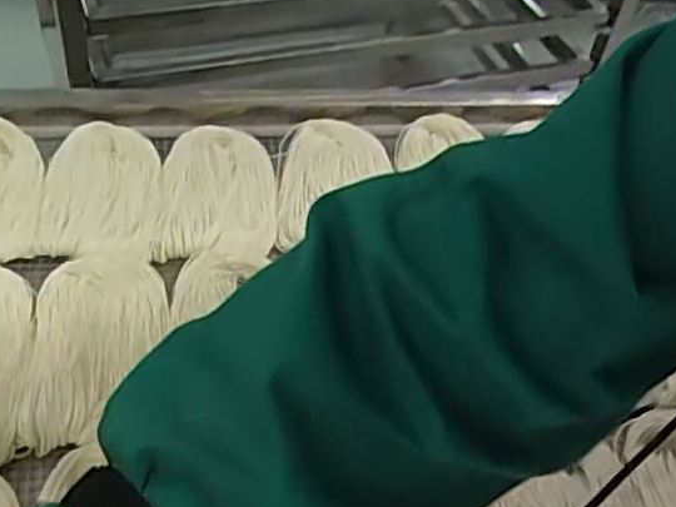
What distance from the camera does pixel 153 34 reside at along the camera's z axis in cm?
110.1

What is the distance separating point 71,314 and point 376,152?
0.892ft

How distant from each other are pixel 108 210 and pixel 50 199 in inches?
1.58

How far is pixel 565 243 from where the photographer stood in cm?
27.9

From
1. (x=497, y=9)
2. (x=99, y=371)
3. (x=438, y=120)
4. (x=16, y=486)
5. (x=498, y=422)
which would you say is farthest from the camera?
(x=497, y=9)

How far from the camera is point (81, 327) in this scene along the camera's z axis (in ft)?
1.633

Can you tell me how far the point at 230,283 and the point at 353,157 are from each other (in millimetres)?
161

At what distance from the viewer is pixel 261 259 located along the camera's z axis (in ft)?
1.825

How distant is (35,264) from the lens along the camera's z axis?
1.768 feet

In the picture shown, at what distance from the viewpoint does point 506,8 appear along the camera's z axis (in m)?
1.343

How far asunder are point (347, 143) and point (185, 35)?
1.842 ft

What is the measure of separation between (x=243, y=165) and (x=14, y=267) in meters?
0.183

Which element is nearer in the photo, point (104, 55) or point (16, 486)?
point (16, 486)

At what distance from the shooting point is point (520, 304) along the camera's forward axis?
284 mm

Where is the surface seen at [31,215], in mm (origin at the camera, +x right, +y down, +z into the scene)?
(-208, -25, 559)

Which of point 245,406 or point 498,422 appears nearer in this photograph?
point 245,406

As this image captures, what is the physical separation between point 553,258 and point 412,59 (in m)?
1.095

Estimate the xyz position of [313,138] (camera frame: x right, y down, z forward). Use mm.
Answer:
(-19, -91, 658)

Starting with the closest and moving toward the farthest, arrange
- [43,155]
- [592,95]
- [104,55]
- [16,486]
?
[592,95], [16,486], [43,155], [104,55]

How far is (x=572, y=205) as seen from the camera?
27.8cm

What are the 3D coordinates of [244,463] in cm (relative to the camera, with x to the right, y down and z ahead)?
(-3.3, 7.5, 29.3)

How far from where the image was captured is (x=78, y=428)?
44.7cm

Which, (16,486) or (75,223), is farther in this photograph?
(75,223)
